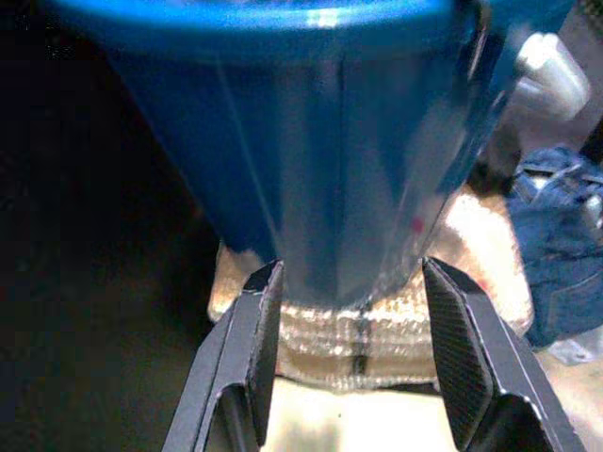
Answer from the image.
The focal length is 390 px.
Find the distance between the spot at (328, 133) and the camera. Report lengths in inches. Return JSON. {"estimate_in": 7}
how about the spot at (361, 401), is it farther than 58 in from the camera
Return JSON. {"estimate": false}
Depth estimate for the spot at (507, 239), please. Report lengths in inches. Return JSON. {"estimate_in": 16}
Roughly how far is the spot at (507, 239) from the spot at (273, 308) in the actual scene (inches)? Return JSON. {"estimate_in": 15}
Distance of the spot at (187, 402) from the lens (inches)? Return JSON. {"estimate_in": 3}
